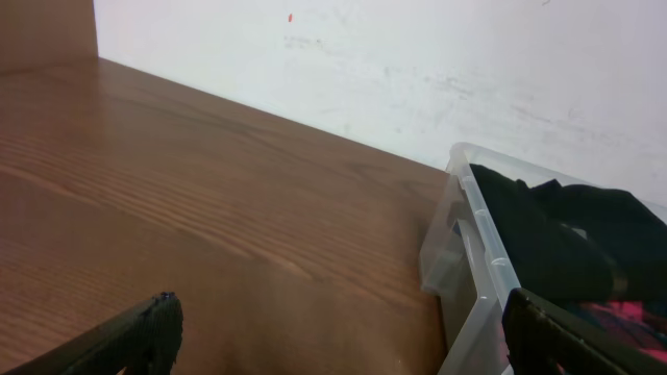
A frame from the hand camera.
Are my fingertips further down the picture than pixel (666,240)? Yes.
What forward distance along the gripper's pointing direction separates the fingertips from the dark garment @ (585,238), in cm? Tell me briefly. Around 15.0 centimetres to go.
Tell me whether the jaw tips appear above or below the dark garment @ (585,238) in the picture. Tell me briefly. The jaw tips appear below the dark garment @ (585,238) in the picture.
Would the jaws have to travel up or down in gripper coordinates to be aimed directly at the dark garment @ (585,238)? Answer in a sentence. Move the gripper down.
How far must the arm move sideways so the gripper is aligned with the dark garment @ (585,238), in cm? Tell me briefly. 19.7 centimetres right, more or less.
